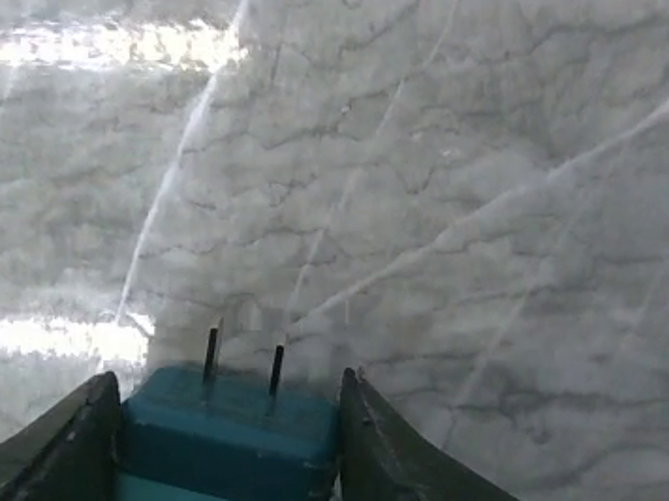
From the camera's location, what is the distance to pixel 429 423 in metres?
0.157

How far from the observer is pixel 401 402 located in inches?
6.18

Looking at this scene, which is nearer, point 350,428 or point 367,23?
point 350,428

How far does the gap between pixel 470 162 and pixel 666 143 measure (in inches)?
1.40

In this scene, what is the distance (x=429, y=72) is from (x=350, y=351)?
0.058 m

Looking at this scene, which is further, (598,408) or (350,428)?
(598,408)

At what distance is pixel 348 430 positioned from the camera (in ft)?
0.408

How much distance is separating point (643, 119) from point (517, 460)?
7.2 centimetres

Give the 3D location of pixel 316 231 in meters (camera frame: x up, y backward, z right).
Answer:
(0.004, -0.153, -0.004)

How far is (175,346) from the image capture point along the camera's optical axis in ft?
0.518

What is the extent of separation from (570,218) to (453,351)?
3.5 cm

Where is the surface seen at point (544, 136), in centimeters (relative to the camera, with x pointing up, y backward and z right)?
(2.2, -14.8, 4.0)

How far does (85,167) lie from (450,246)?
0.078m

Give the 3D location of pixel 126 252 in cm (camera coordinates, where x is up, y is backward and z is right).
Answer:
(0.0, -15.6, -4.5)

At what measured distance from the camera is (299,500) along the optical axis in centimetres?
12.9

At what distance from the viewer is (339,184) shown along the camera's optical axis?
0.151 m

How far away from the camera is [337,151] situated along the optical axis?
0.150 m

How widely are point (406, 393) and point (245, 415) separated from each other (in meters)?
0.039

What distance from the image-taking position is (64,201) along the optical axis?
0.155 m

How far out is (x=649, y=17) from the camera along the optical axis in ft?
0.471

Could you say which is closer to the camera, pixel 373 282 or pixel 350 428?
pixel 350 428
